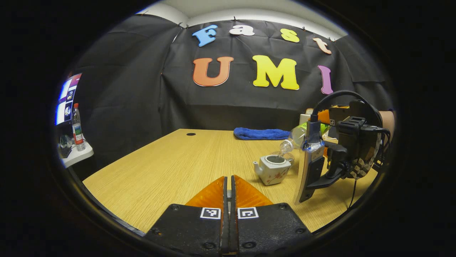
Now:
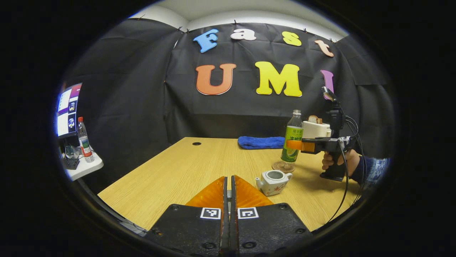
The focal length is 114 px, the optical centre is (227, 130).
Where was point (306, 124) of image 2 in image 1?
[304, 116]
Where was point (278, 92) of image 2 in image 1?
[275, 84]
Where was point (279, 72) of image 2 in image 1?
[276, 65]
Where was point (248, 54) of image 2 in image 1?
[246, 49]
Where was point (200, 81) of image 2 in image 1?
[197, 73]
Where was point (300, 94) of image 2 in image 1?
[297, 87]
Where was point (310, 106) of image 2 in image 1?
[308, 100]
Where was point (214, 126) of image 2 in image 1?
[210, 118]
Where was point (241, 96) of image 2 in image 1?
[237, 88]
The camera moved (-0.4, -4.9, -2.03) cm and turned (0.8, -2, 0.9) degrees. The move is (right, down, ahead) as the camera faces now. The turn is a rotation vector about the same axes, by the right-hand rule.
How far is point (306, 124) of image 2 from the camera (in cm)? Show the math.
In image 1: (304, 116)
Lens distortion: too large to triangulate
Depth by eye ≈ 57.2 cm
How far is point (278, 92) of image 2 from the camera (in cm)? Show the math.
In image 1: (275, 84)
Lens distortion: too large to triangulate
Depth by eye ≈ 65.9 cm
